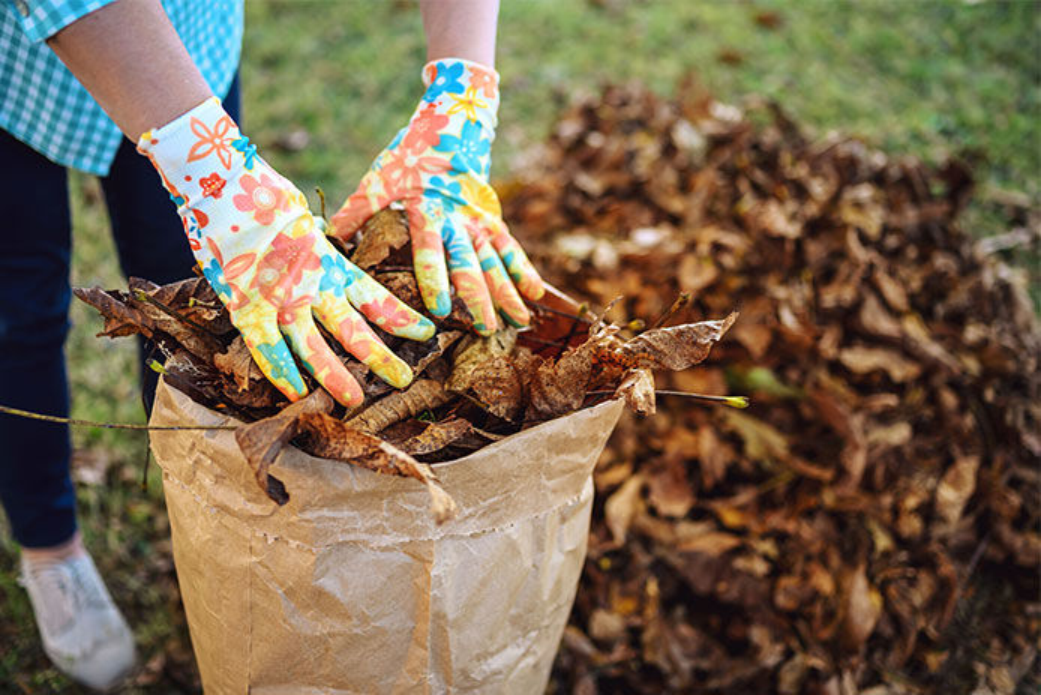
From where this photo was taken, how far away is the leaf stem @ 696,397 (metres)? The leaf stem @ 696,397 sits about 0.696 metres away.
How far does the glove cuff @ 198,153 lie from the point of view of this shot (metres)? The depth is 0.692 metres.
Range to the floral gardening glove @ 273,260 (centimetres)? 71.3 centimetres or so.
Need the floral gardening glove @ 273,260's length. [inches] I'd guess 9.2 inches.
